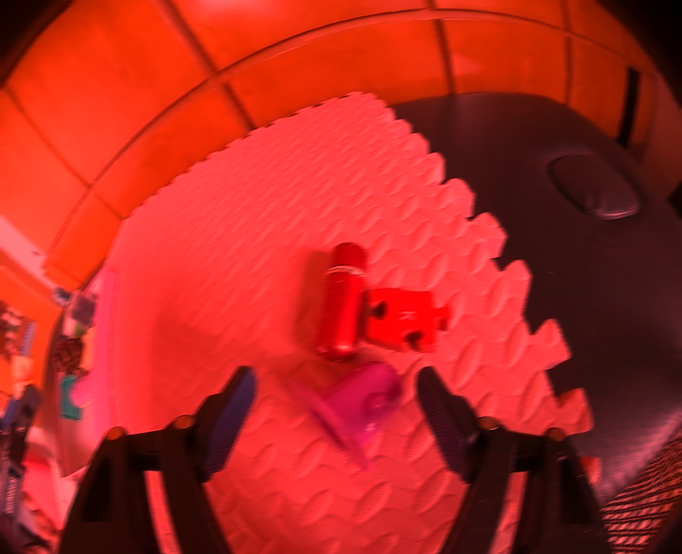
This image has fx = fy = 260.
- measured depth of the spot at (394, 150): 23.3 centimeters
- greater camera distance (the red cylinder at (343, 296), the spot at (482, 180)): the spot at (482, 180)
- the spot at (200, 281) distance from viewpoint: 23.1 centimeters
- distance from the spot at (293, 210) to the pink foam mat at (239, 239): 6.0 centimeters
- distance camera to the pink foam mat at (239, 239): 23.9 centimeters
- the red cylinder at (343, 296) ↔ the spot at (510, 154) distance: 27.3 centimeters
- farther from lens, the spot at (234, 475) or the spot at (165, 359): the spot at (165, 359)
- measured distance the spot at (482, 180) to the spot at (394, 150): 9.5 centimeters
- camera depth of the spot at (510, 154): 22.3 centimeters
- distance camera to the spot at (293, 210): 23.2 centimeters
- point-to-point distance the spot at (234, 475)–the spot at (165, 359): 12.6 centimeters
